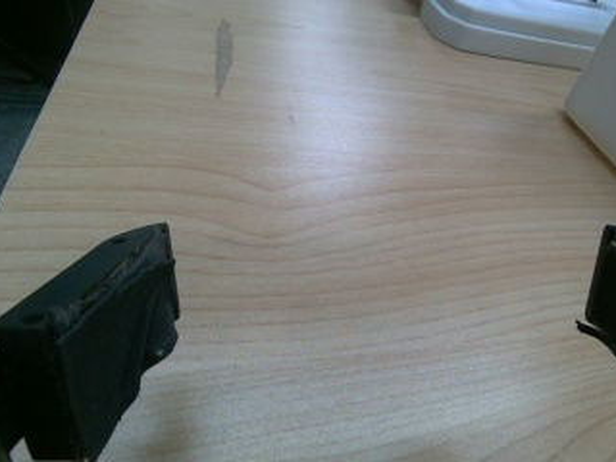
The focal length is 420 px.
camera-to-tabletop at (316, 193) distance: 0.203 m
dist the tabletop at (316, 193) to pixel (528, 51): 0.280 m
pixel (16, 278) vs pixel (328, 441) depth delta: 0.022 m
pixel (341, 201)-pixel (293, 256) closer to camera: Pixel (293, 256)
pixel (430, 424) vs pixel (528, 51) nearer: Pixel (430, 424)
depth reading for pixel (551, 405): 0.146 m
